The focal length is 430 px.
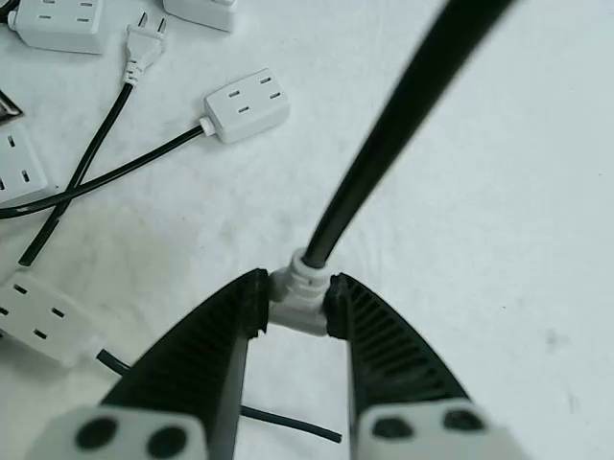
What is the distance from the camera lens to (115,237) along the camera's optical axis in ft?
0.81

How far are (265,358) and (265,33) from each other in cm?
21.6

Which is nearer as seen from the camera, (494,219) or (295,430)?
(295,430)

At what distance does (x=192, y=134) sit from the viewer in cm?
26.6

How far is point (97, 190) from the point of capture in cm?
25.3

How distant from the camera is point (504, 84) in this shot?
319mm

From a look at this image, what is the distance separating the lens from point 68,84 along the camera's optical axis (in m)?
0.27

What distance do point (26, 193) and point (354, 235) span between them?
18.2 centimetres

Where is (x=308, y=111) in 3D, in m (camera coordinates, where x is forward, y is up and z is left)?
(0.289, 0.075, -0.004)

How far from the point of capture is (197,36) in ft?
0.96

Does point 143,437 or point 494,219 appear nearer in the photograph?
point 143,437

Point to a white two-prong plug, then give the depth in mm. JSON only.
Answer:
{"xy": [299, 299], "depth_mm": 125}

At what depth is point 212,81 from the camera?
0.933 ft

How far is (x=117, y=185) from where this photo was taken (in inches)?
10.07

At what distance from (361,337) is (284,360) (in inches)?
5.70

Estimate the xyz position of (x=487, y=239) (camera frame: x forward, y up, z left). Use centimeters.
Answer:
(27.8, -0.9, -11.8)

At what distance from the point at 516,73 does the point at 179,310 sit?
0.950 feet

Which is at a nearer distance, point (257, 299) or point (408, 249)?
point (257, 299)

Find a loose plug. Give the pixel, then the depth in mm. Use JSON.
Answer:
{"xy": [144, 43], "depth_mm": 272}
